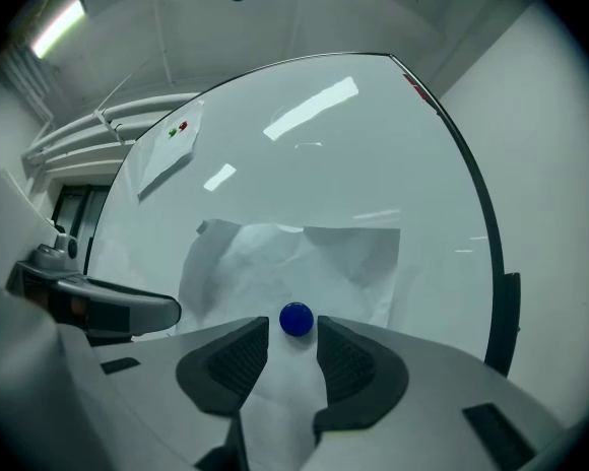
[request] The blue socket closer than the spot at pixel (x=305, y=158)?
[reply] No blue socket in view, so I can't say.
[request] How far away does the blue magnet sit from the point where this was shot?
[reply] Depth: 11.8 cm.
